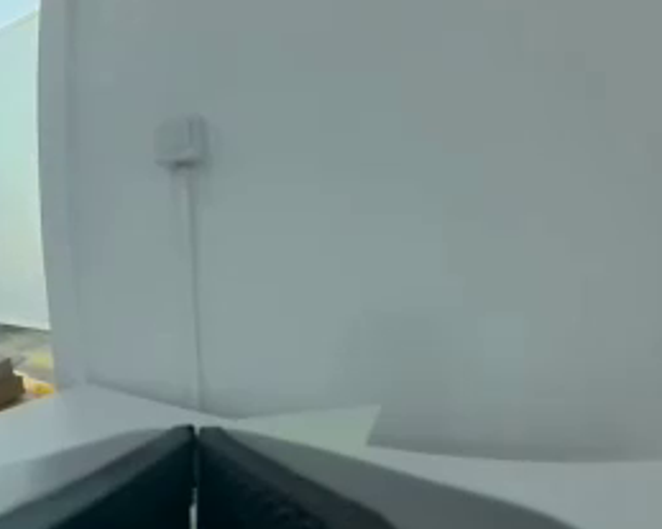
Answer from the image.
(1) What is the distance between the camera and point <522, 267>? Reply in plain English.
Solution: The camera is separated from point <522, 267> by 58.8 centimeters.
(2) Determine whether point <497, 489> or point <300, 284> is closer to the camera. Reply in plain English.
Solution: Measured from the camera, the closer of point <497, 489> and point <300, 284> is point <497, 489>.
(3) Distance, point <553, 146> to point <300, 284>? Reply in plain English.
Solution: A straight line from point <553, 146> to point <300, 284> would be 44.4 centimeters long.
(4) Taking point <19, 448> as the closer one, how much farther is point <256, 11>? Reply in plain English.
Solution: The depth offset of point <256, 11> relative to point <19, 448> is 15.1 centimeters.
